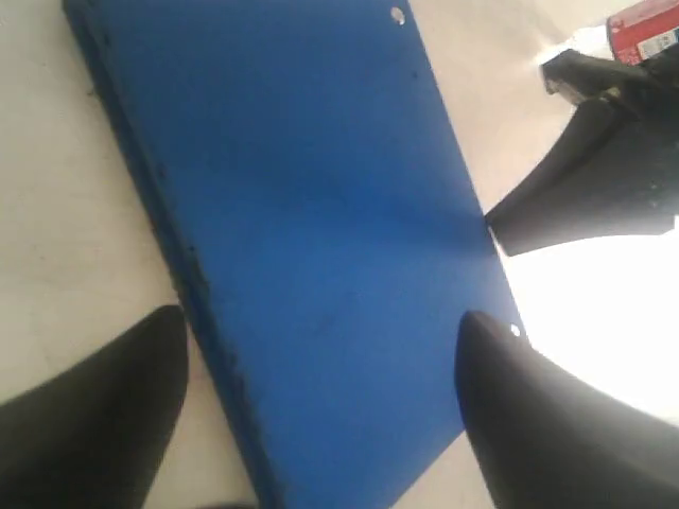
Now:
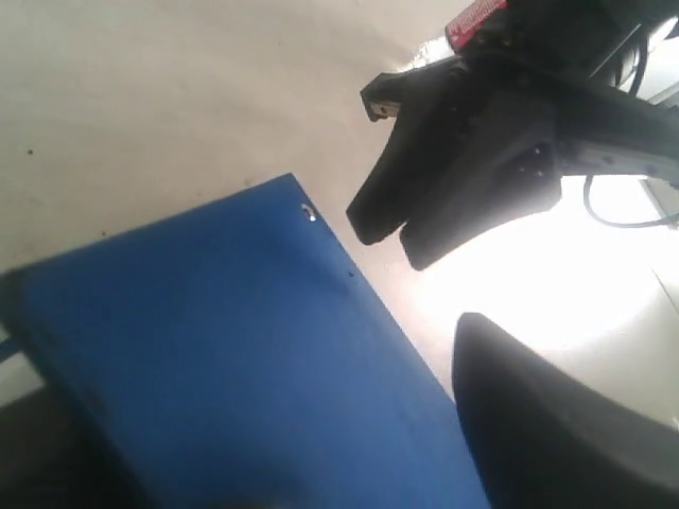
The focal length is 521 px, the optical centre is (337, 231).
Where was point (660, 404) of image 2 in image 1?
out of view
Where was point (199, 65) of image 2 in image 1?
out of view
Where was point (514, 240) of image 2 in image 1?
[607, 245]
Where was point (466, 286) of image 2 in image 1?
[541, 264]
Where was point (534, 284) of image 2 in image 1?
[612, 293]
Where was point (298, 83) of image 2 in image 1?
[445, 27]
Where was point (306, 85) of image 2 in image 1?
[451, 31]
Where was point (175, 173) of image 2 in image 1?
hidden
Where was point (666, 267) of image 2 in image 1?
out of view
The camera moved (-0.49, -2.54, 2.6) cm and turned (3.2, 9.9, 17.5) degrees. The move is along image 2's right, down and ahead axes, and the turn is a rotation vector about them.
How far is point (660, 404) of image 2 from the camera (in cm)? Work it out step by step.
In image 1: out of view, so can't triangulate
Depth by eye ≈ 47.4 cm
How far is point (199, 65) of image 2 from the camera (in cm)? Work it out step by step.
In image 1: out of view, so can't triangulate
Depth by eye ≈ 24.3 cm
